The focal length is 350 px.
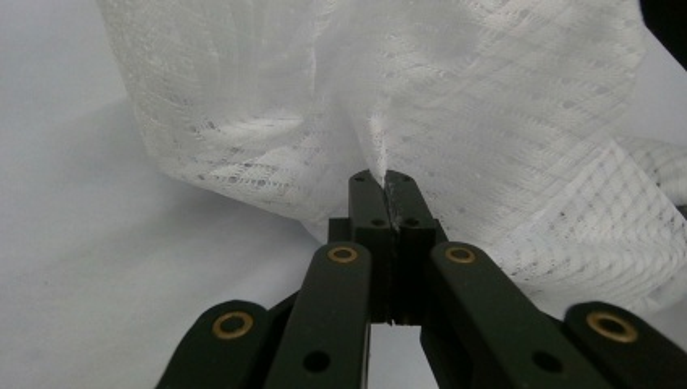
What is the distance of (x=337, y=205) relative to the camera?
0.472 ft

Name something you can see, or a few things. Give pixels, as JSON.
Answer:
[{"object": "mesh cloth", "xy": [454, 114]}]

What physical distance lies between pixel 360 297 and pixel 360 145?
9.6 centimetres

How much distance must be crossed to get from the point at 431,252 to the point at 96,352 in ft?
0.350

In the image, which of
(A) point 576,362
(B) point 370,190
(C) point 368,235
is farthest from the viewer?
(B) point 370,190

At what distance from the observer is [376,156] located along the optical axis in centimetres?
14.4

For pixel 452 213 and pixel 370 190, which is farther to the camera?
pixel 452 213

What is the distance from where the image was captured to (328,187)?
144 millimetres

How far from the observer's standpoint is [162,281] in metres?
0.122

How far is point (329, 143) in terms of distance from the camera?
0.154 metres

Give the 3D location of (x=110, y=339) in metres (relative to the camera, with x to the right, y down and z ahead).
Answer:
(-0.074, 0.046, 0.110)

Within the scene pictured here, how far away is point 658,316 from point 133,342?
294 millimetres

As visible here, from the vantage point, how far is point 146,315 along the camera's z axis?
116mm

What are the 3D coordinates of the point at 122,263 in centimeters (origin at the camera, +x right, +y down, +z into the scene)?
(-7.6, 2.3, 12.0)

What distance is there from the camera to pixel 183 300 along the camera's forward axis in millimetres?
121

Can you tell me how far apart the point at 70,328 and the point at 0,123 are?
0.245ft

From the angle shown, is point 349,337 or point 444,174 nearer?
point 349,337

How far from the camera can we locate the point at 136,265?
0.121m
